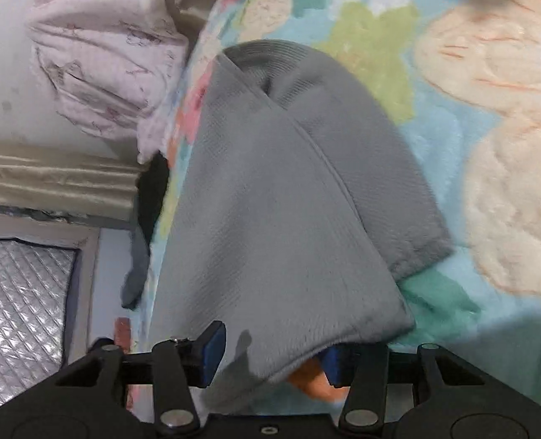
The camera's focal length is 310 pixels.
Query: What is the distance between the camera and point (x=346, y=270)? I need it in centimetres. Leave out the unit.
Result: 11.2
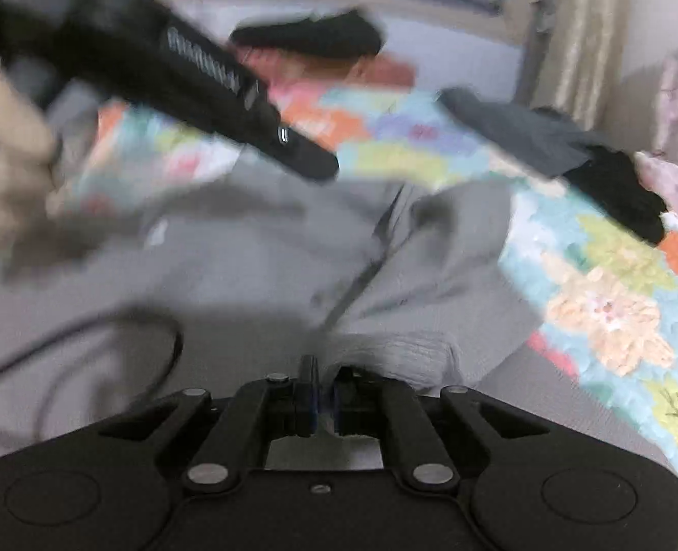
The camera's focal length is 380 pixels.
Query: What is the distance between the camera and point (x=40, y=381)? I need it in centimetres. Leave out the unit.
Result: 15.1
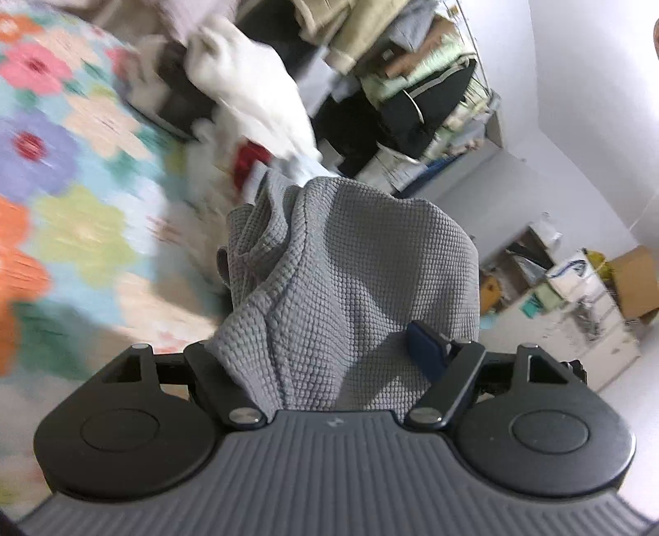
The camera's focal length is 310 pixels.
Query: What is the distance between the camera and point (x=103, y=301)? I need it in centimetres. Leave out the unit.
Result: 21.8
